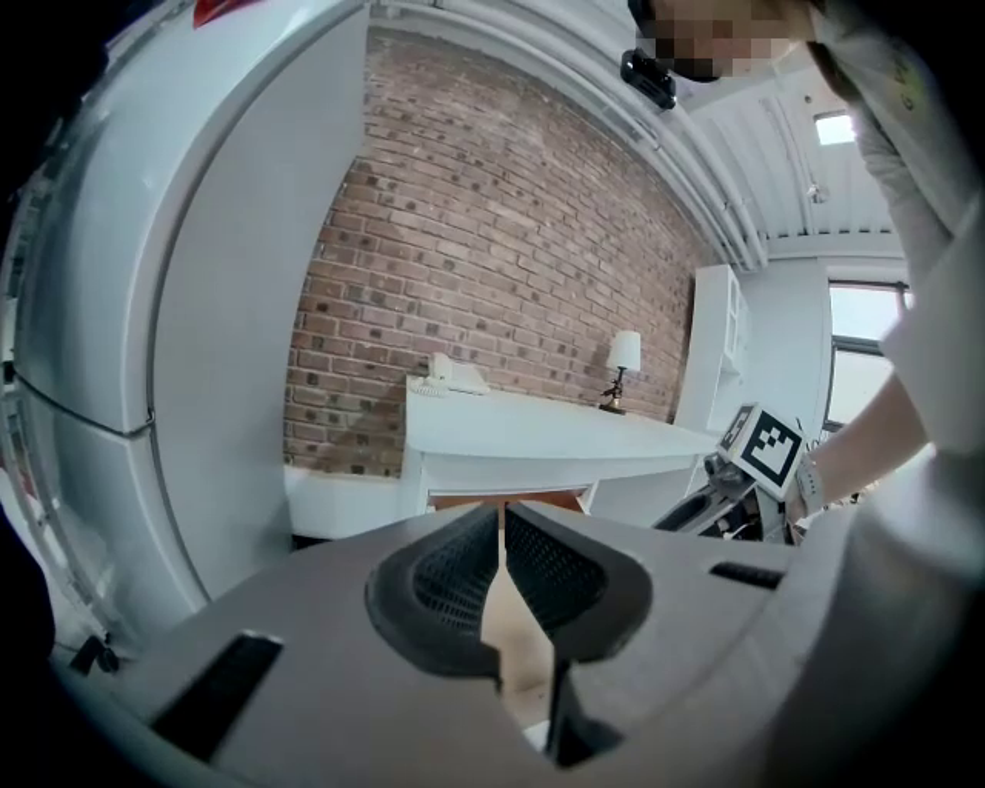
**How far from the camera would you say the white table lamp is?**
about 93.8 cm

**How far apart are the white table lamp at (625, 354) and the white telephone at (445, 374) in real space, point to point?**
about 79.5 cm

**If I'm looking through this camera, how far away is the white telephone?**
about 57.4 cm

